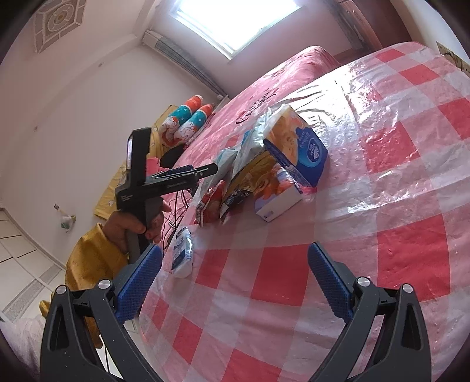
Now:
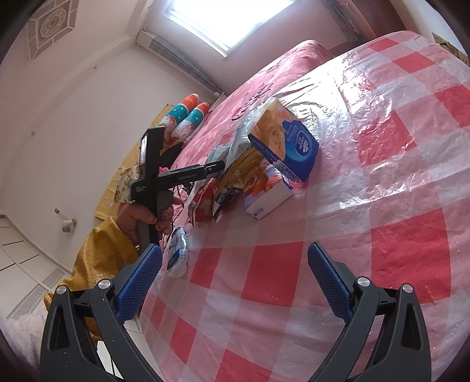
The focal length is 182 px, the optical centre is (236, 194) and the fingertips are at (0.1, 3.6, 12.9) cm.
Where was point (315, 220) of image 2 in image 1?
[324, 224]
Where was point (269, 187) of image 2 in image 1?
[280, 190]
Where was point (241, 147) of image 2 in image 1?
[253, 150]
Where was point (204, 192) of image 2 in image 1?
[212, 193]
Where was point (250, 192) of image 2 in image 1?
[261, 195]
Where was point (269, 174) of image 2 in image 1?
[280, 178]
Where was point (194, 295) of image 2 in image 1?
[200, 296]
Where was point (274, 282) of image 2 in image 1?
[284, 283]
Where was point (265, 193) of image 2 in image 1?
[277, 196]
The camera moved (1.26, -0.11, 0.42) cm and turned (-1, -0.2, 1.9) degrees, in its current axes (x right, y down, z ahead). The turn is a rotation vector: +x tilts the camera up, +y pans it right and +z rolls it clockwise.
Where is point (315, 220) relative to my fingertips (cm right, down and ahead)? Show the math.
Same point in image 1: (324, 224)
Lens distortion: too large to triangulate
Estimated depth ≈ 14.0 cm
Right of the camera ≈ 6.5 cm
Down from the camera ≈ 2.2 cm
Offset = (right, down, depth) − fingertips = (6.5, 2.2, 14.0) − (0.1, 3.6, 12.9) = (6.4, -1.4, 1.1) cm
Would closing now pinch that exact spot? no
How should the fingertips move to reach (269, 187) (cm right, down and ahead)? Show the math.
Same point in image 1: (280, 190)
Lens distortion: too large to triangulate
Estimated depth ≈ 17.3 cm
Right of the camera = (x − centre x) × depth / focal length = (269 − 236) × 17.3 / 182 = 3.1 cm
Down from the camera = (y − centre y) × depth / focal length = (187 − 194) × 17.3 / 182 = -0.7 cm
Offset = (right, down, depth) − fingertips = (3.1, -0.7, 17.3) − (0.1, 3.6, 12.9) = (3.0, -4.3, 4.4) cm
Would closing now pinch that exact spot? no
